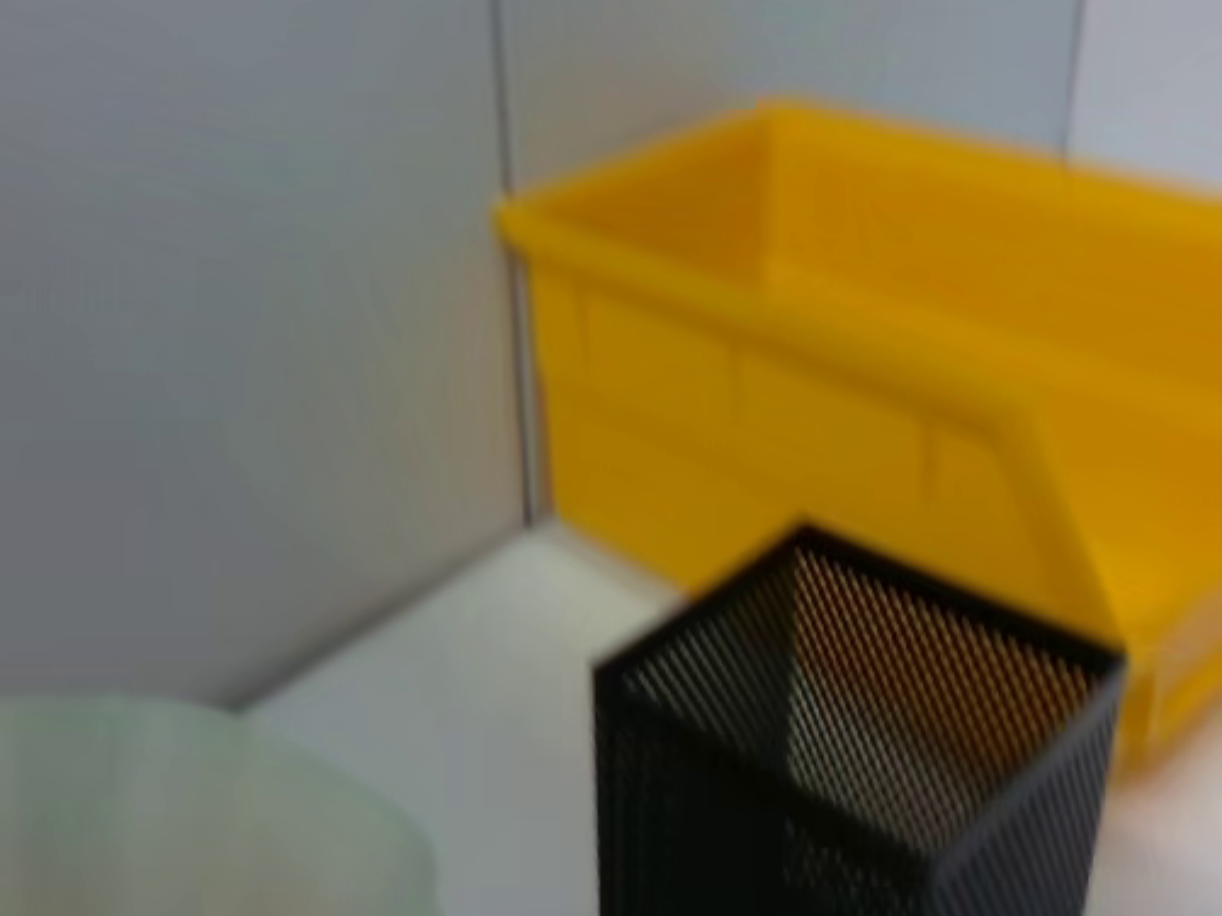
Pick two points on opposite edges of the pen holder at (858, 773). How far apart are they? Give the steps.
True size ≈ 9.6 cm
Edges: (593, 744), (1111, 744)
Size in pixels = 1111 − 593 = 518 px
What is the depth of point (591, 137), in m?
0.49
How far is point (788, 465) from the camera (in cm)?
41.6
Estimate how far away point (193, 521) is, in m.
0.42
